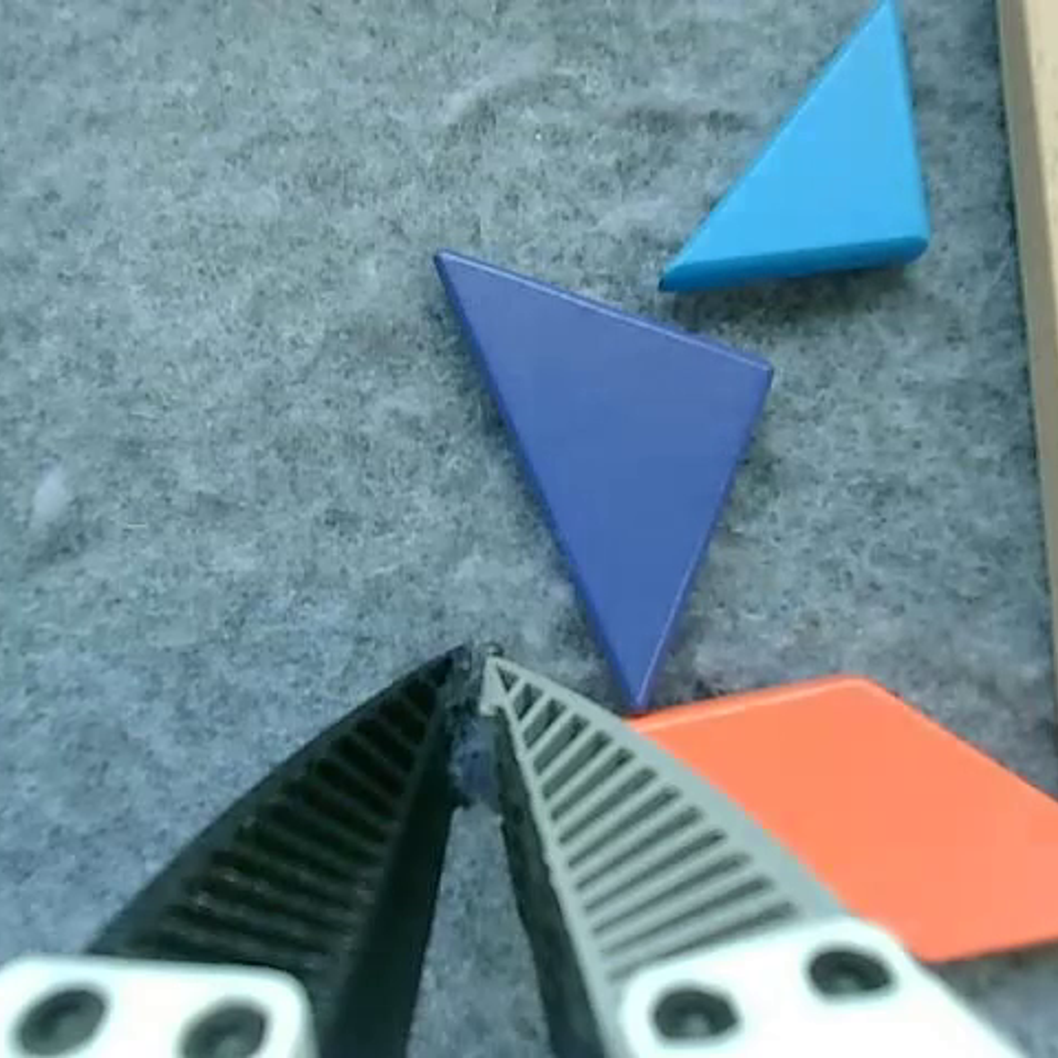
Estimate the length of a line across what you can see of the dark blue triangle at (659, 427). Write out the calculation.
Physical span ~ 3.3 cm
Edge pixels: (529, 485), (771, 378)
Apparent span = sqrt((771 - 529)**2 + (485 - 378)**2) = 265 px
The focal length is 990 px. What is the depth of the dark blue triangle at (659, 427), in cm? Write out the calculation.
Distance = focal length * physical span / apparent span = 990 * 3.3 / 265 = 12.3 cm
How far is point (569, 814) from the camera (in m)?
0.10
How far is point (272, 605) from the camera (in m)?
0.14
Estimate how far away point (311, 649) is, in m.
0.14
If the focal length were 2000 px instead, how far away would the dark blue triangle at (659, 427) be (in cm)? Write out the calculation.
Distance = focal length * physical span / apparent span = 2000 * 3.3 / 265 = 24.9 cm
